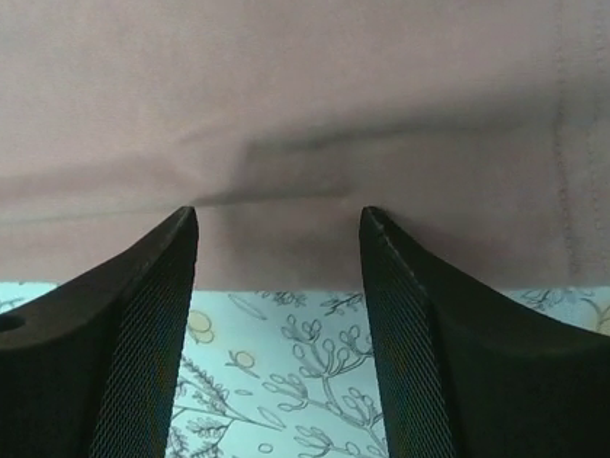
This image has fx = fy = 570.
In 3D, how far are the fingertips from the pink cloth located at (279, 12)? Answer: 5.3 centimetres
